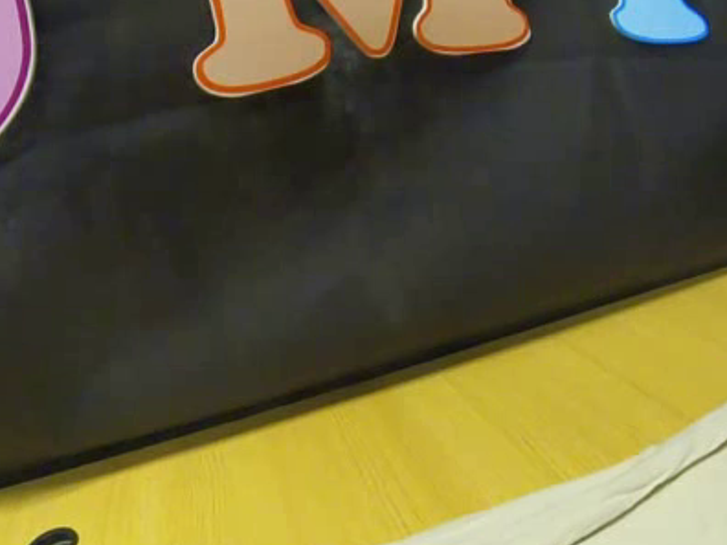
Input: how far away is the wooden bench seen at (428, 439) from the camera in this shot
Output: Its depth is about 44.1 cm.
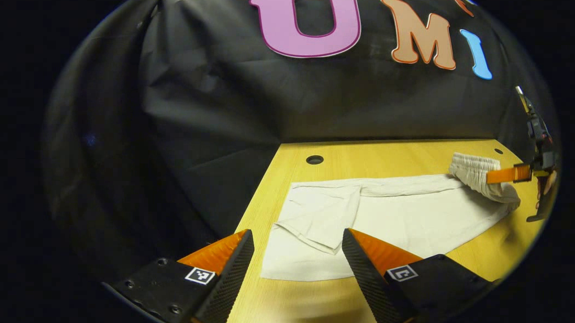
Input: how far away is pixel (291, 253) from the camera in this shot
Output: Its depth is about 24.8 cm.
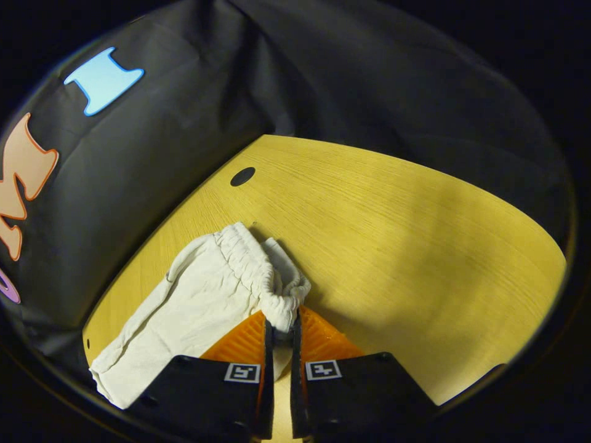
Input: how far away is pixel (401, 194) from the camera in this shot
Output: Its depth is about 19.8 cm.
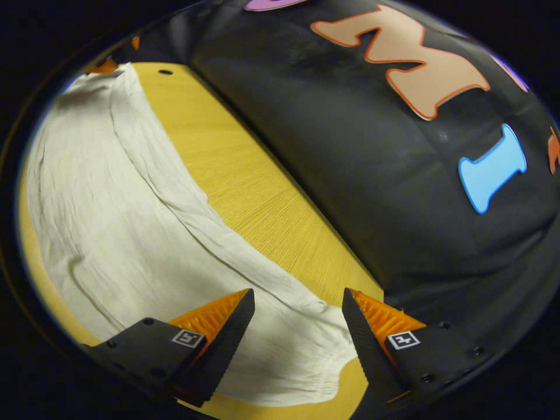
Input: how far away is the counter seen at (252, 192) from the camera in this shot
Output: Its depth is about 33.7 cm.
